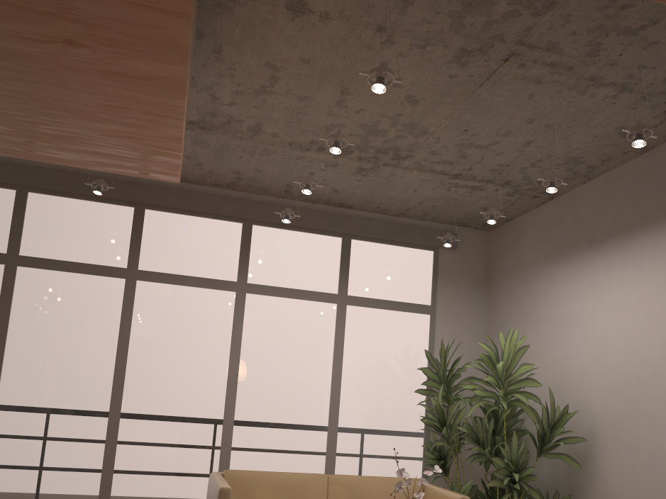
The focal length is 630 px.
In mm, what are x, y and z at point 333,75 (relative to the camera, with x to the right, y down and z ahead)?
(1, -1076, 4043)

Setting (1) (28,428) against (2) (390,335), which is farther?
(2) (390,335)

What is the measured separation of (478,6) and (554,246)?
297 centimetres

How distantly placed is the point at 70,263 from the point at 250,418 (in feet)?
7.14

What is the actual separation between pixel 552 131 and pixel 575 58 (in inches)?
36.6

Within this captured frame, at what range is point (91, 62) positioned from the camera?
2553 mm

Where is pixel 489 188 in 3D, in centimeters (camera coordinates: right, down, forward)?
(140, -54, 569)

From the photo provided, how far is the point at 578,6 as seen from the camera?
10.6 ft

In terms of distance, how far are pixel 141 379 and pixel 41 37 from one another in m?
3.85

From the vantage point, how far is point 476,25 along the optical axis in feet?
11.3

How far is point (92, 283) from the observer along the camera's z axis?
5738 mm

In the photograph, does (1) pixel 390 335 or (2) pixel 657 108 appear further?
(1) pixel 390 335

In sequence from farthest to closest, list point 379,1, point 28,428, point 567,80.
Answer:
point 28,428, point 567,80, point 379,1

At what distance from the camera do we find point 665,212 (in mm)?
4438

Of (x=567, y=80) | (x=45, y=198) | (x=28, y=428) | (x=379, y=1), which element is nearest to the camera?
(x=379, y=1)

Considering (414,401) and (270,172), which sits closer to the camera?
(270,172)

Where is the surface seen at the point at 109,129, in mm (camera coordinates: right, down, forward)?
(-1094, -583, 3159)

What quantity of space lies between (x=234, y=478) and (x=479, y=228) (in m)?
3.83

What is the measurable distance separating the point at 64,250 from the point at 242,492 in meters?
2.81

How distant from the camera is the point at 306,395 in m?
6.01

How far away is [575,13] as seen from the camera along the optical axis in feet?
10.8

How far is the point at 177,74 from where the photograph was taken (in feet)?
8.49

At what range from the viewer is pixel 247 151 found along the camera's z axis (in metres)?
5.31
